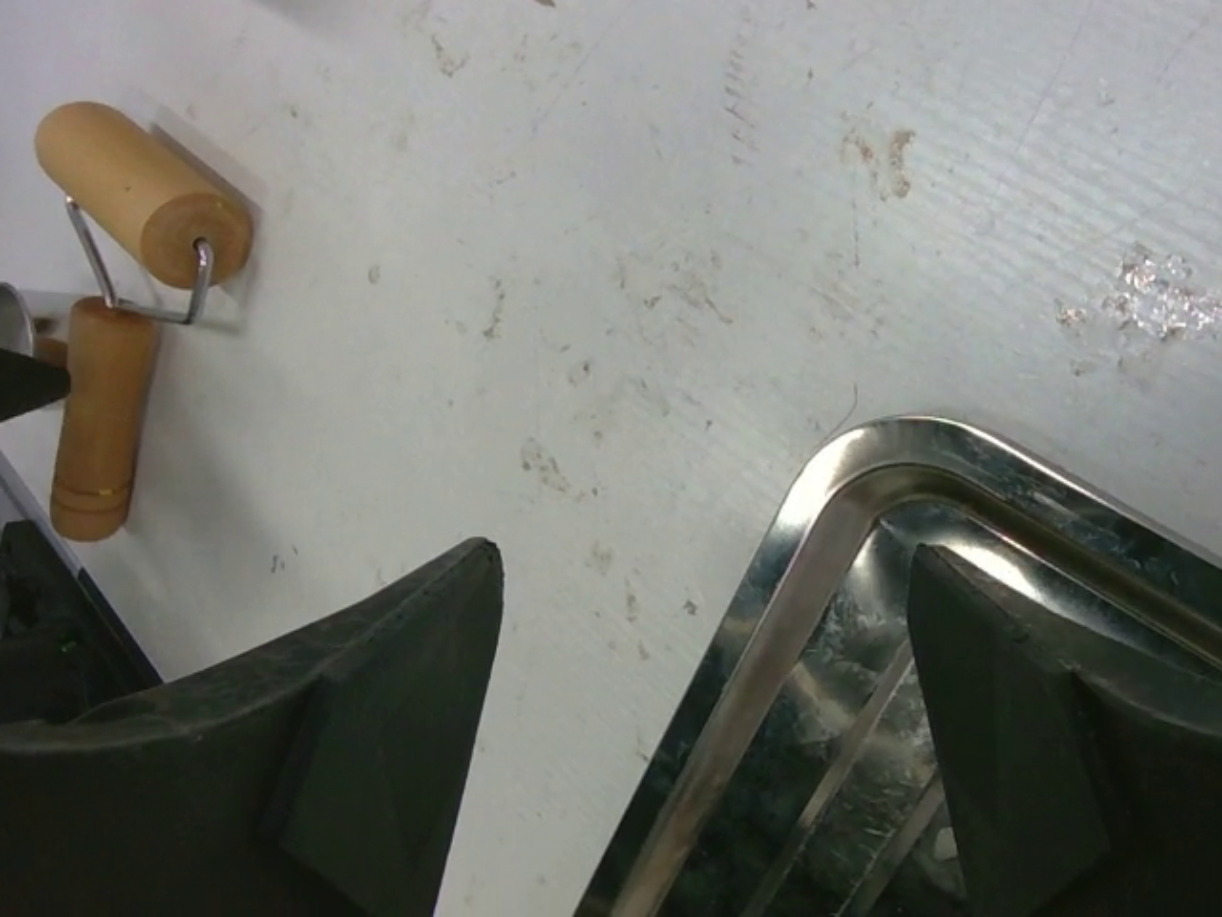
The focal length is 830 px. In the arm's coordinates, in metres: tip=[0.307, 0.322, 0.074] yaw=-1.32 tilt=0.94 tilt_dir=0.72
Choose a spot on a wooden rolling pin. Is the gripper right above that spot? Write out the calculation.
Wooden rolling pin: pixel (161, 209)
Spot straight below the gripper: (840, 516)
Error right in the image ≈ -0.250 m
Error up in the image ≈ 0.096 m
Image right, in the arm's axes = (cos(yaw), sin(yaw)) = (cos(-1.32), sin(-1.32)) = (0.248, -0.969)
Image up, in the arm's axes = (-sin(yaw), cos(yaw)) = (0.969, 0.248)
Move = error right · image right + error up · image up = -0.250 · (0.248, -0.969) + 0.096 · (0.969, 0.248) = (0.031, 0.266) m
Goal = tip + move = (0.307, 0.322) + (0.031, 0.266) = (0.338, 0.588) m
Length of the move = √(0.031² + 0.266²) = 0.268 m
Lined up (within 0.02 m)? 0.268 ≥ 0.02, so no
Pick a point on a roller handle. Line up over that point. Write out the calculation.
Roller handle: pixel (109, 335)
Spot straight below the gripper: (840, 516)
Error right in the image ≈ -0.316 m
Error up in the image ≈ 0.054 m
Image right, in the arm's axes = (cos(yaw), sin(yaw)) = (cos(-1.32), sin(-1.32)) = (0.248, -0.969)
Image up, in the arm's axes = (-sin(yaw), cos(yaw)) = (0.969, 0.248)
Move = error right · image right + error up · image up = -0.316 · (0.248, -0.969) + 0.054 · (0.969, 0.248) = (-0.026, 0.320) m
Goal = tip + move = (0.307, 0.322) + (-0.026, 0.320) = (0.281, 0.642) m
Length of the move = √((-0.026)² + 0.320²) = 0.321 m
Lined up before the move (within 0.02 m)? 0.321 ≥ 0.02, so no
